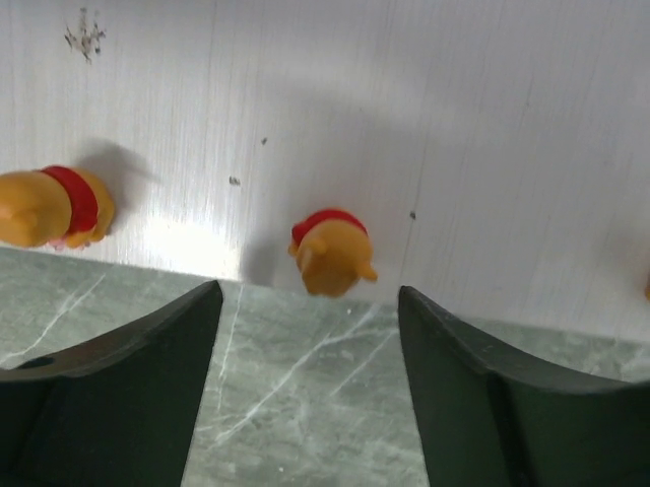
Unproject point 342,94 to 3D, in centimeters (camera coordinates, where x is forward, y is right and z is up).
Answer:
(15.5, 0.7, 5.9)

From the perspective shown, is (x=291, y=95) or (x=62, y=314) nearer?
(x=291, y=95)

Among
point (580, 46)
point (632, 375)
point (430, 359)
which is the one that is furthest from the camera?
point (632, 375)

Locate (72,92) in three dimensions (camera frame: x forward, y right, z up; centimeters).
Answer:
(15.8, -10.1, 6.2)

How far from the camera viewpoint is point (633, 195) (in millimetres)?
158

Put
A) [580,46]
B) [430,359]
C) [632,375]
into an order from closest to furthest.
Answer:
[430,359]
[580,46]
[632,375]

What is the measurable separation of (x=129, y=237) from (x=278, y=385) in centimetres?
13.9

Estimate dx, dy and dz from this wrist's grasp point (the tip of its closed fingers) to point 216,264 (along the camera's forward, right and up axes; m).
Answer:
(0.023, -0.040, 0.010)

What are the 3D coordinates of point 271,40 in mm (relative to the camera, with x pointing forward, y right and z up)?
(151, -20, 79)

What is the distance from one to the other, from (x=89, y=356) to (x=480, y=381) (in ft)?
0.249

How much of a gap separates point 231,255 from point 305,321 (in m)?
0.091

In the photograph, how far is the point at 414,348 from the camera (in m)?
0.119

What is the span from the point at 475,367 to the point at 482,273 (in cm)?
10.1

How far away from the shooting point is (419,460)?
10.45 inches

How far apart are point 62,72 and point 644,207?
24.0cm

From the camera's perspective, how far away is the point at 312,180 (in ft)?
0.534

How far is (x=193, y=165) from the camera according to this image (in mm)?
163

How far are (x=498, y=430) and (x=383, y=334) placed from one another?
184 mm

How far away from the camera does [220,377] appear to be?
0.258 metres

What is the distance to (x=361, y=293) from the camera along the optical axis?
0.173m

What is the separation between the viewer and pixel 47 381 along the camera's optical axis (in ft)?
0.190

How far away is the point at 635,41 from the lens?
14.6cm

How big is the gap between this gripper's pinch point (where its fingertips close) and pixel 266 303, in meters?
0.101

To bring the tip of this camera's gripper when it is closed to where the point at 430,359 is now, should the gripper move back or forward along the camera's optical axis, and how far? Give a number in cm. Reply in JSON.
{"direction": "back", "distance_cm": 4.6}

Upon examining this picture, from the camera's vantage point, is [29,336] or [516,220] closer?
[516,220]

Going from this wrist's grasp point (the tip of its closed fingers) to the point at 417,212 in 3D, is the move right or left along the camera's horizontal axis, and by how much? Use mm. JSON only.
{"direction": "right", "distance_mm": 45}

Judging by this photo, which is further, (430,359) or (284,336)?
(284,336)
